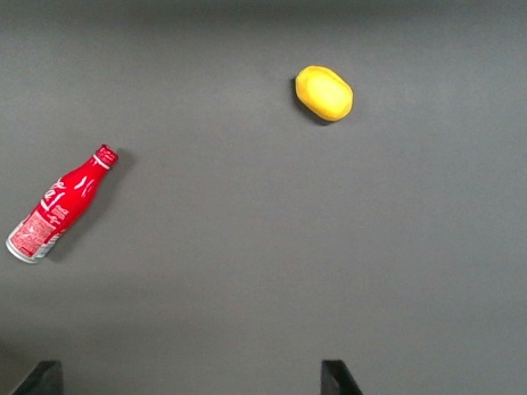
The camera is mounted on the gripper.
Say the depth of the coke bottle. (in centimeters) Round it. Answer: 55 cm.
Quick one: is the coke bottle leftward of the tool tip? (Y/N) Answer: Y.
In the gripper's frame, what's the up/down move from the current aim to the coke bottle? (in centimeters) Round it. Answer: 2 cm up.
